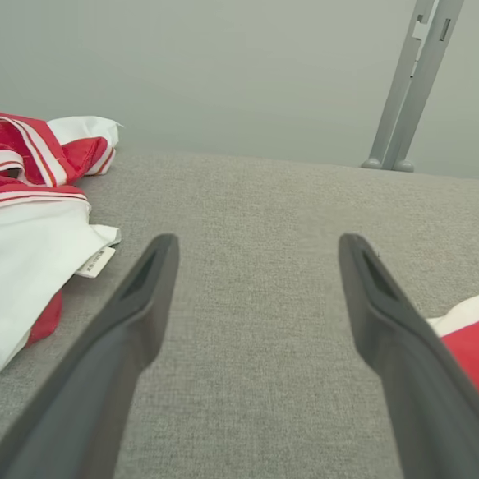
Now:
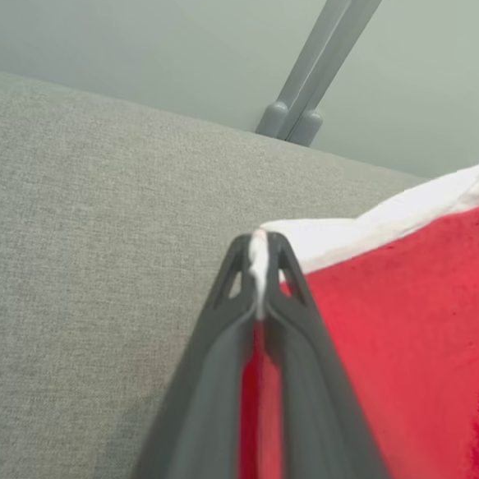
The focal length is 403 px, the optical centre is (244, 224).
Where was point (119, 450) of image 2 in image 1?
[313, 322]
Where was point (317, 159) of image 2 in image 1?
[415, 176]
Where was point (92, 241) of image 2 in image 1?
[265, 221]
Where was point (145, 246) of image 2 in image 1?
[299, 223]
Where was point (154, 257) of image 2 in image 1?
[307, 228]
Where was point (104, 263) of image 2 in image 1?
[276, 231]
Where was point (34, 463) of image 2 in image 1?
[261, 325]
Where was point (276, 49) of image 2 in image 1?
[361, 116]
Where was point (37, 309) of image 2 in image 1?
[242, 253]
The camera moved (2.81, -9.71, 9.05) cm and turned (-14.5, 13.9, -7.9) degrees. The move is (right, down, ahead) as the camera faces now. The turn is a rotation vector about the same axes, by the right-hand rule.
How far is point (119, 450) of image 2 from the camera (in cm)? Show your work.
Same point in image 1: (313, 322)
Lens distortion: small
With the camera's turn undone = (313, 322) rotated by (14.5, -13.9, 7.9) degrees = (207, 219)
Parallax in y = 219 - 450 = -231 px
Pixels from centre = 219 - 224 = -5 px
Depth = (focal length * move down - pixels from centre * move ahead) / parallax = (403 * (-9.71) - (-5) * 9.05) / (-231) = (-3913.13 - (-45.25)) / (-231) = -3867.88 / (-231) = 16.7 cm
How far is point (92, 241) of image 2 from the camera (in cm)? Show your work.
Same point in image 1: (265, 221)
Lens distortion: small
With the camera's turn undone = (265, 221) rotated by (14.5, -13.9, 7.9) degrees = (173, 112)
Parallax in y = 112 - 241 = -129 px
Pixels from centre = 112 - 224 = -112 px
Depth = (focal length * move down - pixels from centre * move ahead) / parallax = (403 * (-9.71) - (-112) * 9.05) / (-129) = (-3913.13 - (-1013.6)) / (-129) = -2899.53 / (-129) = 22.5 cm
